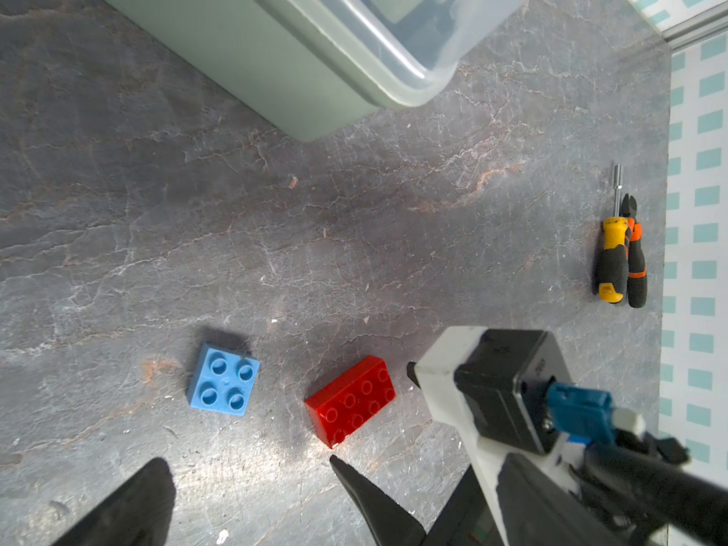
lateral correction for the blue brick at pixel (223, 380): Left
forward distance from the fingertips along the approach axis to the blue brick at pixel (223, 380): 8.8 centimeters
